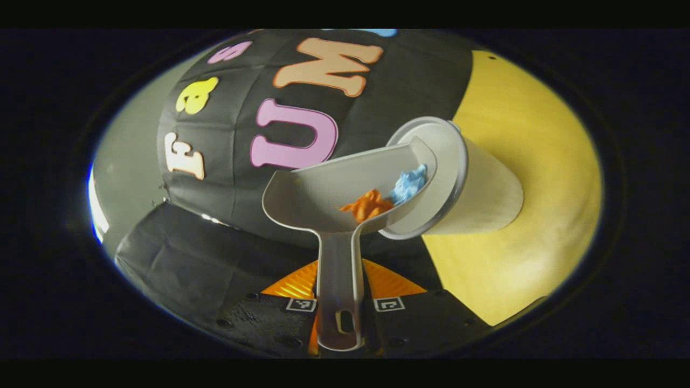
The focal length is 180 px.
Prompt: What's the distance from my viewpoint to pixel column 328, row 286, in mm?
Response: approx. 91 mm

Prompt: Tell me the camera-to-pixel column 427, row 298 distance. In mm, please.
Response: approx. 63 mm

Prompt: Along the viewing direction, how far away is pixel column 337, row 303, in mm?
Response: approx. 82 mm

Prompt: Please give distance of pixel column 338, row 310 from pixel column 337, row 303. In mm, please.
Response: approx. 5 mm

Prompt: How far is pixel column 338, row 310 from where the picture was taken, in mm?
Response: approx. 78 mm

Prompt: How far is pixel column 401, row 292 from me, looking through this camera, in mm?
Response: approx. 78 mm

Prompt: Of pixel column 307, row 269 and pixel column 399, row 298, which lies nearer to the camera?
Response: pixel column 399, row 298

